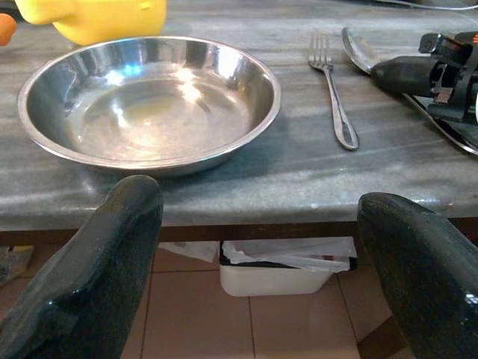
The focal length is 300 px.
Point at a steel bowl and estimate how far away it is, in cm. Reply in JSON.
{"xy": [161, 105], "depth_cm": 23.1}
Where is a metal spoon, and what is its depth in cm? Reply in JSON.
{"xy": [362, 55], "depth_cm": 29.3}
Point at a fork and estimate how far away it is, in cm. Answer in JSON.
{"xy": [319, 51], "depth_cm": 31.6}
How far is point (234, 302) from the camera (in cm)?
80.7
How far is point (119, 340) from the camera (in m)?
0.069
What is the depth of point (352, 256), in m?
0.745
